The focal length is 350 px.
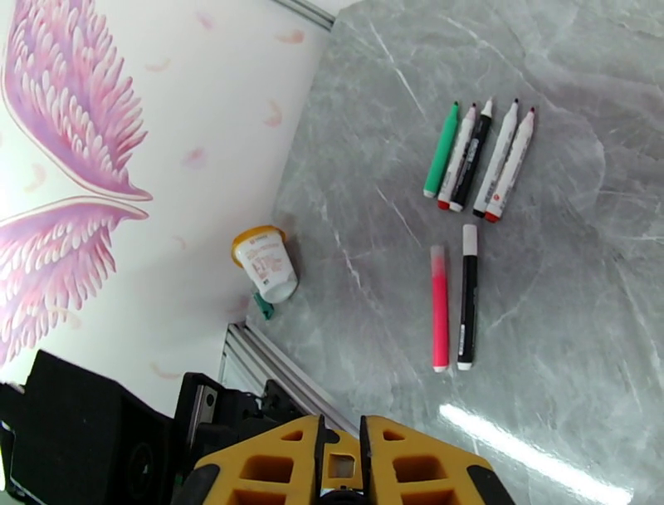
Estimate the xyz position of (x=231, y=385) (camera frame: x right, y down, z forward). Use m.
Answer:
(-0.236, 0.283, 0.698)

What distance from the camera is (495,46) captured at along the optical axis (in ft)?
1.122

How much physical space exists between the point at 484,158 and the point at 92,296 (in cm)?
70.3

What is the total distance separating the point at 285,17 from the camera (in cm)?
62.8

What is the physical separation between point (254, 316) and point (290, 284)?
159 millimetres

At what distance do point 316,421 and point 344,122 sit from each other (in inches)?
20.90

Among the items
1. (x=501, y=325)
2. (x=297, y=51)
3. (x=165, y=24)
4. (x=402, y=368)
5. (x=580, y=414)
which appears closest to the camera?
(x=580, y=414)

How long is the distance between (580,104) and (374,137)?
0.973 ft

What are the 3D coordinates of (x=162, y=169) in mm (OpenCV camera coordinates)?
(-337, -160, 585)

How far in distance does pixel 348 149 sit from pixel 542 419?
1.471 feet

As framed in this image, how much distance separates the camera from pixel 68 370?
60 mm

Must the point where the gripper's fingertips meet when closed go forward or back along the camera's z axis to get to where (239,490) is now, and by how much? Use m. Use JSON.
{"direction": "back", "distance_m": 0.036}

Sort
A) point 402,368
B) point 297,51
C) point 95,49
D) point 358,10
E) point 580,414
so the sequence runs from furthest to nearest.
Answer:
point 297,51
point 358,10
point 95,49
point 402,368
point 580,414

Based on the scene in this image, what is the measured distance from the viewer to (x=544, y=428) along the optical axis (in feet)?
0.807

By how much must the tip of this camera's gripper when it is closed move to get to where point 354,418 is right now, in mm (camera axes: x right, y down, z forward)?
(16, 165, 336)

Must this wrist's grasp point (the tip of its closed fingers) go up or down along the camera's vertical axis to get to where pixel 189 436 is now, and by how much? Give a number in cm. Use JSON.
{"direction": "down", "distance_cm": 3.0}

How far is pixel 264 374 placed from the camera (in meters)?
0.605

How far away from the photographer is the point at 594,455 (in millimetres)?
199

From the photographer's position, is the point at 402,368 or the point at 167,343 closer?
the point at 402,368

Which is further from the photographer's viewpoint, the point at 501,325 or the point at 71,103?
the point at 71,103

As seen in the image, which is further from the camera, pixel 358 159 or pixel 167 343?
pixel 167 343

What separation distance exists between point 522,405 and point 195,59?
744 millimetres

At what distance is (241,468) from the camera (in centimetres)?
6.1

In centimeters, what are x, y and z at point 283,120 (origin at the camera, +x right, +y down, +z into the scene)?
(-12.2, -28.3, 70.1)

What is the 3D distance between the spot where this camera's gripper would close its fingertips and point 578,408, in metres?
0.261

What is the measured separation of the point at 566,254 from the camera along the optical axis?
0.874 ft

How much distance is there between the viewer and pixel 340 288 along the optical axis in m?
0.491
